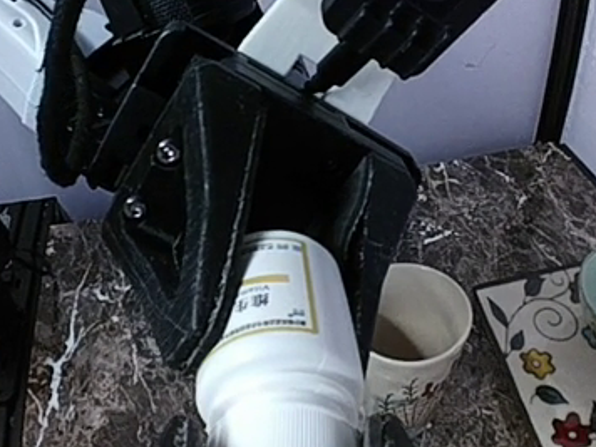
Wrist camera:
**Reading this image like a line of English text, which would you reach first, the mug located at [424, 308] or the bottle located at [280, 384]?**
the bottle

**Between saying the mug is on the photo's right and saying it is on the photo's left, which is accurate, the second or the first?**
the first

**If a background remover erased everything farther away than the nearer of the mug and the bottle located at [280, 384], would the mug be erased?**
yes

